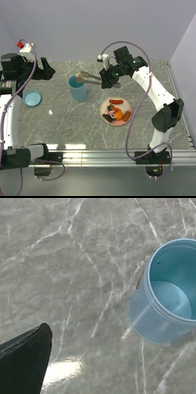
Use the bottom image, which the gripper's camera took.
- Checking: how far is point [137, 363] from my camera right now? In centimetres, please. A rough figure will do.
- 48 cm
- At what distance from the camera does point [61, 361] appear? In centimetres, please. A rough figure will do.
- 48 cm
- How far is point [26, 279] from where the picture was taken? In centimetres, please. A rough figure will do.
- 51 cm
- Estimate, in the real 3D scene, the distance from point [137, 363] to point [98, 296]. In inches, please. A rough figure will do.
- 5 in
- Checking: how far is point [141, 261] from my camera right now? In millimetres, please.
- 532 mm
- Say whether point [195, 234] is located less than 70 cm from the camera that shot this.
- yes
